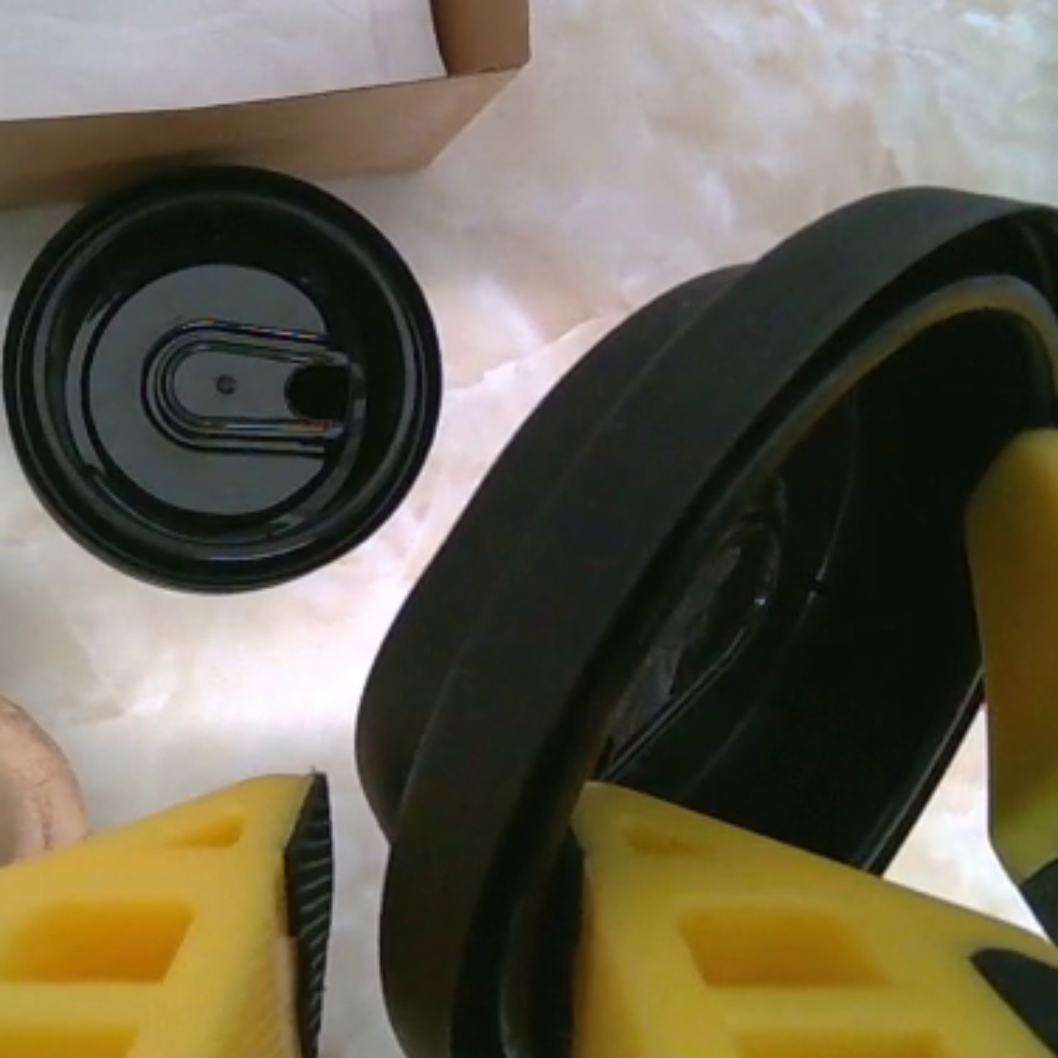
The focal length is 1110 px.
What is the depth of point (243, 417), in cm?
23.9
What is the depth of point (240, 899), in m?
0.070
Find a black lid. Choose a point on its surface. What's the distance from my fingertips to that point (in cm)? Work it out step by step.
Where the fingertips would meet: at (438, 832), depth ≈ 9.4 cm
Black lid: at (218, 350), depth ≈ 24.0 cm
Ahead = object depth − fingertip depth = 24.0 − 9.4 = 14.6 cm
Right of the fingertips ≈ -4.6 cm
Down from the fingertips ≈ -5.1 cm
Distance = √(ahead² + right² + down²) = √(14.6² + (-4.6)² + (-5.1)²) = 16.1 cm
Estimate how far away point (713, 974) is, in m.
0.071
